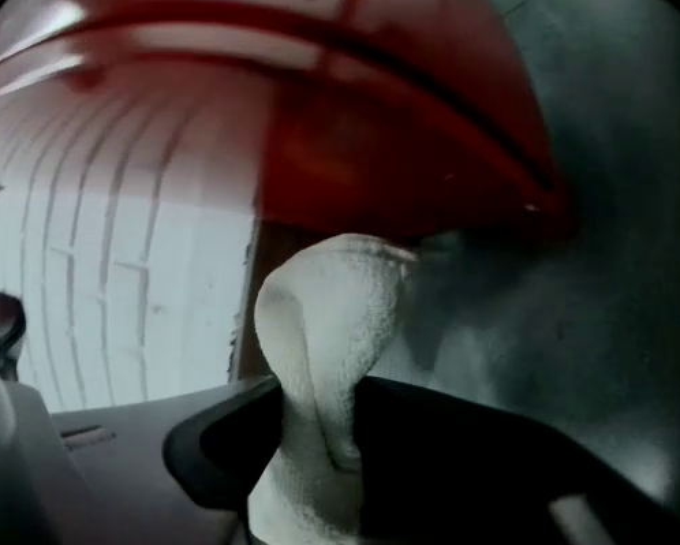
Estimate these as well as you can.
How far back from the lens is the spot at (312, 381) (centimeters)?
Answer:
Approximately 8.8 centimetres.
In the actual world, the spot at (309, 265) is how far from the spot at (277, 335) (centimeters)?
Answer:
Around 3.8 centimetres.
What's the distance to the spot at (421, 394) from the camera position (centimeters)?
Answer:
Roughly 6.9 centimetres.
